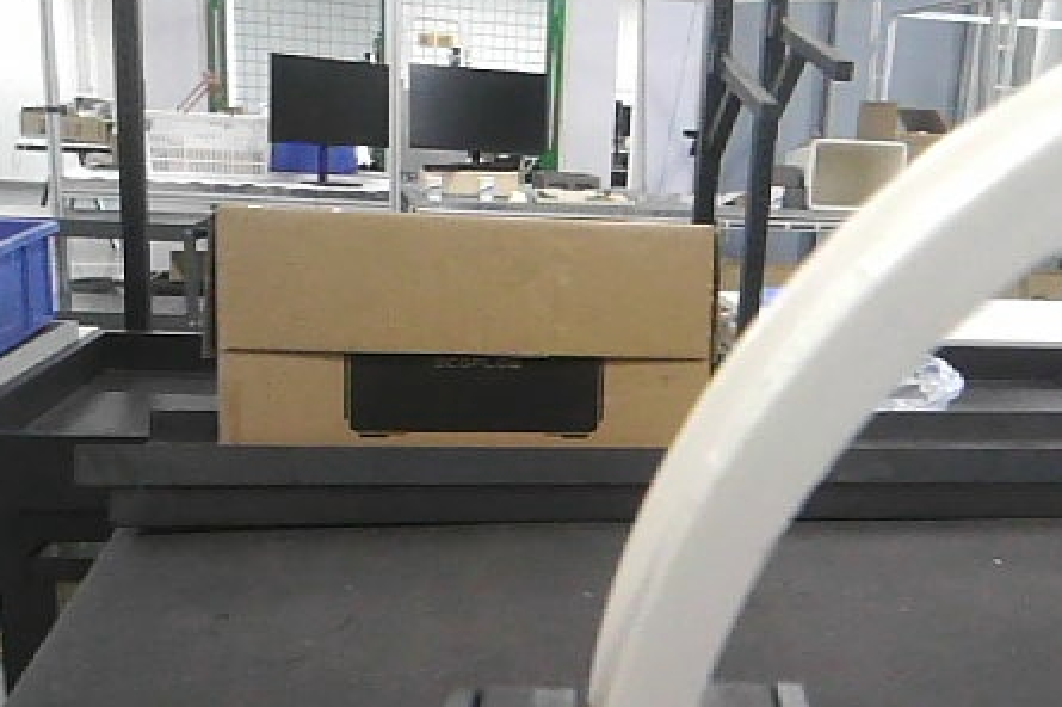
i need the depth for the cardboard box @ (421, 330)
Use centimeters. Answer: About 105.7 centimeters.
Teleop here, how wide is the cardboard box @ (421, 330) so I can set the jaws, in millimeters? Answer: About 207 millimeters.
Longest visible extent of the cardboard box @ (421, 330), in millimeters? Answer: About 441 millimeters.
